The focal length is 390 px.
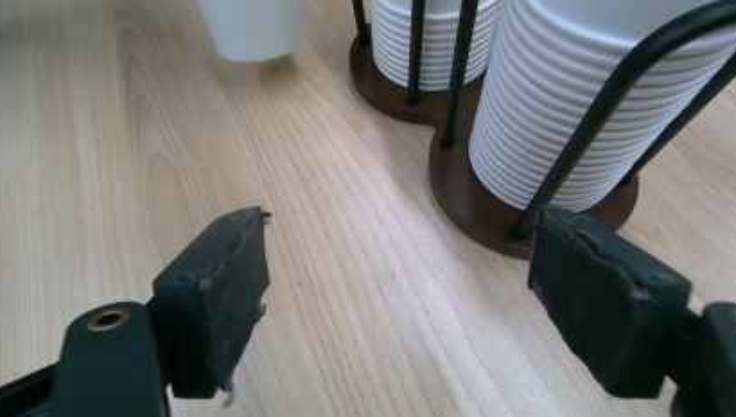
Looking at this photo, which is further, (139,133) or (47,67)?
(47,67)

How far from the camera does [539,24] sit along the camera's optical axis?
4.94 inches

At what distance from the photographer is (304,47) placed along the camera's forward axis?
11.30 inches

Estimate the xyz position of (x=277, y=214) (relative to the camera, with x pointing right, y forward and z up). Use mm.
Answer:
(-50, 215, -3)

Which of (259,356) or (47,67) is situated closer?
(259,356)

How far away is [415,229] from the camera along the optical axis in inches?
8.07

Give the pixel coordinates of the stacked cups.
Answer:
[553,96]

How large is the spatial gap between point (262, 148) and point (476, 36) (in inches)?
5.48

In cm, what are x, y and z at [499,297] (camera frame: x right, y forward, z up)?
(6.2, 18.4, -4.2)

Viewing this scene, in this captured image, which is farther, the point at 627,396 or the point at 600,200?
the point at 600,200

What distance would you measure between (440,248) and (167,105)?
207 millimetres

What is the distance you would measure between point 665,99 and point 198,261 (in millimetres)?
149

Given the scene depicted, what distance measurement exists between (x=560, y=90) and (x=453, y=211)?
82 mm

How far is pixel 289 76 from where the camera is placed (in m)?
0.272

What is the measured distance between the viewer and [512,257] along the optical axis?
19.3 cm

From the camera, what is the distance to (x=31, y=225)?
223mm

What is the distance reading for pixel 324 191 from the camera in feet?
0.726

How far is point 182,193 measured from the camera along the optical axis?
0.746ft
